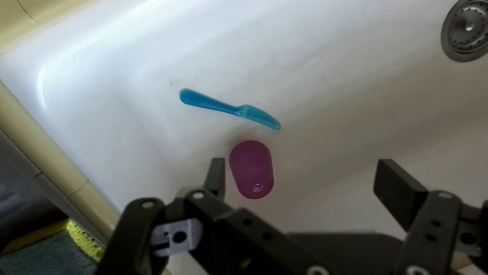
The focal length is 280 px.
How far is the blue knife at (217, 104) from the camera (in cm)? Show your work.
Real span ≈ 17.1 cm
Edges: (179, 93), (278, 122)
Span in the image = √((278 − 179)² + (122 − 93)²) = 103 px
Distance from the camera = focal length × real span / span in the image = 280 × 17.1 / 103 = 46.5 cm
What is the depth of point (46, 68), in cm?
28.3
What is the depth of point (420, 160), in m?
0.553
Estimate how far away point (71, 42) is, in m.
0.269
